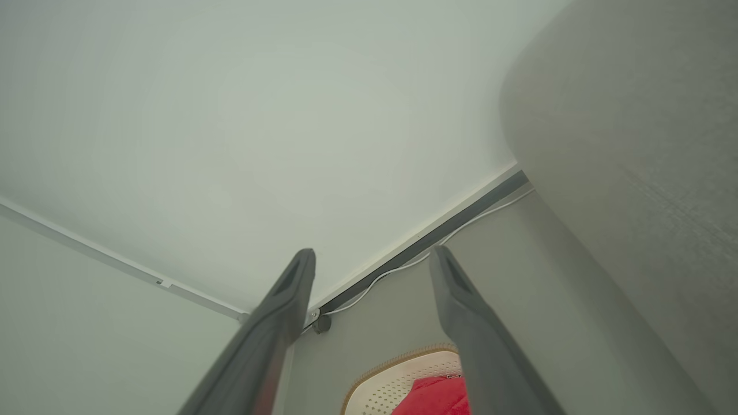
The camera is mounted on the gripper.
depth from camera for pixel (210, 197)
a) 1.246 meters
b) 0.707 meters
b
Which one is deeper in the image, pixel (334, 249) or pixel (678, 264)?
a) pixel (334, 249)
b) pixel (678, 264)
a
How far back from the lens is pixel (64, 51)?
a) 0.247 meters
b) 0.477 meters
b
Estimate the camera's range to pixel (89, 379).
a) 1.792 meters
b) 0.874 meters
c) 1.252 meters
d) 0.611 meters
d
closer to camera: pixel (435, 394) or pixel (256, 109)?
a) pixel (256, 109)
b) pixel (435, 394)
b
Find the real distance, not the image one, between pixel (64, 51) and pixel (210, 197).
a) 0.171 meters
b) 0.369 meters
b
